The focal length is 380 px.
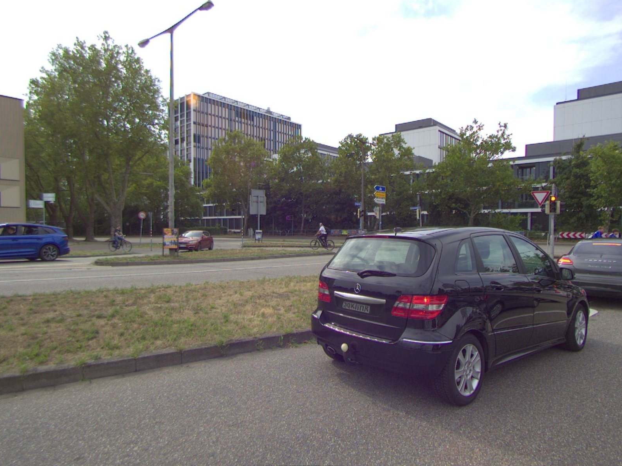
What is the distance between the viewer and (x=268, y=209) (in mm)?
61008

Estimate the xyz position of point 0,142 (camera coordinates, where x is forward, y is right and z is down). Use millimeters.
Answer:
(39351, -32103, -8984)

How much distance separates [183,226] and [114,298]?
7261 centimetres

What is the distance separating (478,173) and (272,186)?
1093 inches

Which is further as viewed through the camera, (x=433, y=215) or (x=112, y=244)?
(x=433, y=215)

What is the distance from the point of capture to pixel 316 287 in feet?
14.1

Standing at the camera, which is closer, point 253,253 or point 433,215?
point 253,253

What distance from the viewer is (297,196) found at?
197 ft

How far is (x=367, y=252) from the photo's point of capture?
15.9ft

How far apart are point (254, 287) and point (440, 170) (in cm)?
4281

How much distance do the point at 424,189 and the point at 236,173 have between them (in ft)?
96.6

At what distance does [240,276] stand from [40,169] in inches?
2324

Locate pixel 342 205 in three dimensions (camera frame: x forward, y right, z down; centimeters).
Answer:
(5334, 432, -362)

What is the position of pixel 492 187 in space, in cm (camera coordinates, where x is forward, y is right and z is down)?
(4022, 1885, -456)

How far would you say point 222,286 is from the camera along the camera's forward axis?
7463 mm

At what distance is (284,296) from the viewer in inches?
286

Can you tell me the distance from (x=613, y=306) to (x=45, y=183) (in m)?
67.5

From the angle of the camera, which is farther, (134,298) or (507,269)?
(134,298)

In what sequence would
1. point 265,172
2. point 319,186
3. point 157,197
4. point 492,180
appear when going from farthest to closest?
point 157,197 → point 265,172 → point 319,186 → point 492,180

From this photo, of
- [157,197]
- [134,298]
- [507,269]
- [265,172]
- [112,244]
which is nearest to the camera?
[507,269]

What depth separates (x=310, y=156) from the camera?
53.0 metres

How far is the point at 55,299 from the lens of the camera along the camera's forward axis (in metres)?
5.81

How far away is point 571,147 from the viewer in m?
39.7
